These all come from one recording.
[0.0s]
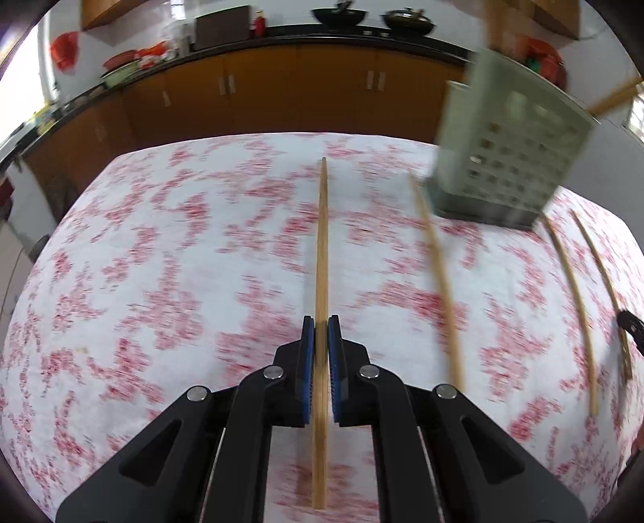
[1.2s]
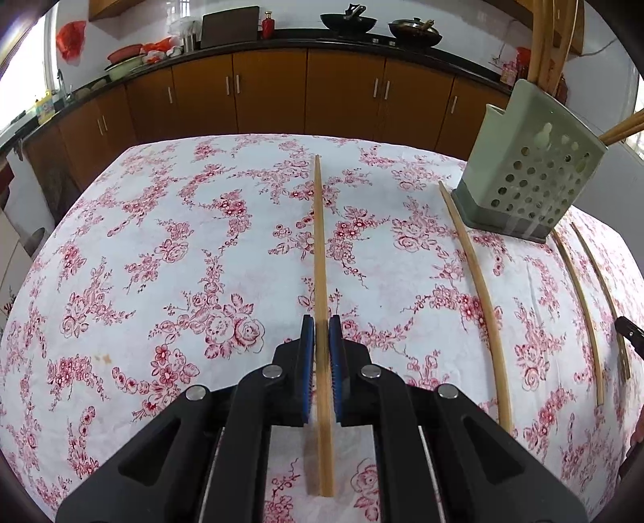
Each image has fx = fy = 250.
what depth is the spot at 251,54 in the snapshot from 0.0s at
approx. 33.5 inches
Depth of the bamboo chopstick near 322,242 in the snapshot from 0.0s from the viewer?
approx. 6.5 inches
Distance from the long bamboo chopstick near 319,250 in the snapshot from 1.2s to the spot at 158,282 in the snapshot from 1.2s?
approx. 4.4 inches
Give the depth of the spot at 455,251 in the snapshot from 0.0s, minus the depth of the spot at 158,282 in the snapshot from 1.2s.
1.1 inches
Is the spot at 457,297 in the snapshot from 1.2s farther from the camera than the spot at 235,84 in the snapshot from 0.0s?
no
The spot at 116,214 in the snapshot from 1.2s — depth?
approx. 6.9 inches
